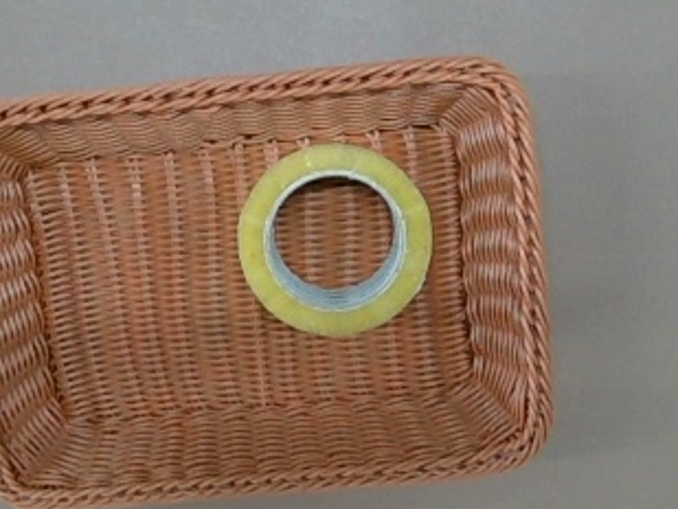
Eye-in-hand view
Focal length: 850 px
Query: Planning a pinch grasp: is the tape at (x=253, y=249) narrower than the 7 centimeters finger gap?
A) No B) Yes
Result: A)
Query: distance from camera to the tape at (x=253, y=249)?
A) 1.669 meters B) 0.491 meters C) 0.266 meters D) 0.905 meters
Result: B)
